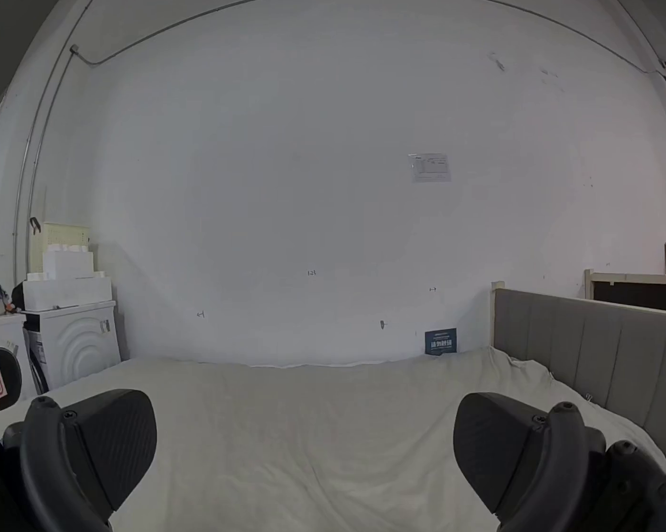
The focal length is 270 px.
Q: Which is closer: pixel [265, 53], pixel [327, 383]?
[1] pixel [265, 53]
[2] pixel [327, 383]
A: 2
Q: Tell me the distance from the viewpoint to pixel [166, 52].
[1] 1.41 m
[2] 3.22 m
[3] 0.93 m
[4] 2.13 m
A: 1
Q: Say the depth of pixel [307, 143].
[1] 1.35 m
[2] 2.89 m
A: 1
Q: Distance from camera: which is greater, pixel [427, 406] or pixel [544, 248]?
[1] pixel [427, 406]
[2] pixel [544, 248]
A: 2
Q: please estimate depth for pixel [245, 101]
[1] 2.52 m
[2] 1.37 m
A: 2
